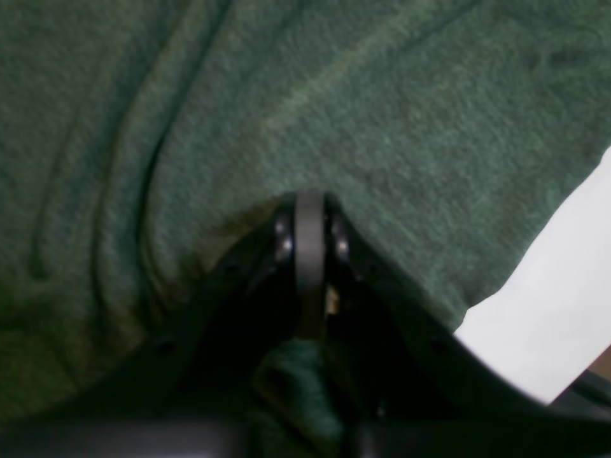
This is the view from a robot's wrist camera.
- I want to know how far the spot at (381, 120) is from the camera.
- Approximately 13.2 centimeters.
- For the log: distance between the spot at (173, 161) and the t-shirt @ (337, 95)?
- Estimated: 6.2 centimeters.
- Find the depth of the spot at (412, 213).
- Looks like 13.6 centimeters.
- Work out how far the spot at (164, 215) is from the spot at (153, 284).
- It comes to 2.5 centimeters.
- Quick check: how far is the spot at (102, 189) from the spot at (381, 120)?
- Around 10.2 centimeters, point to point.
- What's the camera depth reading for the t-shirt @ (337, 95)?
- It's about 12.6 centimeters away.
